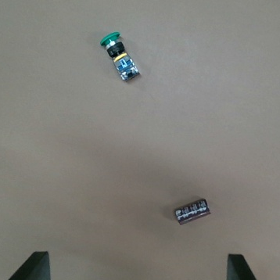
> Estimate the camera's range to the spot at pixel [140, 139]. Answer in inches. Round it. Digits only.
22
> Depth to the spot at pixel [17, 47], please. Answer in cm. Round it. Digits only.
56
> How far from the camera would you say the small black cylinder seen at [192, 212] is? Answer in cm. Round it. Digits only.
54
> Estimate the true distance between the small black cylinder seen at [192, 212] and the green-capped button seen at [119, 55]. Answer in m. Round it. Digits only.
0.31
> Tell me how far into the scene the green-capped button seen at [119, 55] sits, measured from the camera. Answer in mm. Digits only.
519
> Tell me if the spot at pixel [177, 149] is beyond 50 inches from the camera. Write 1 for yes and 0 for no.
0
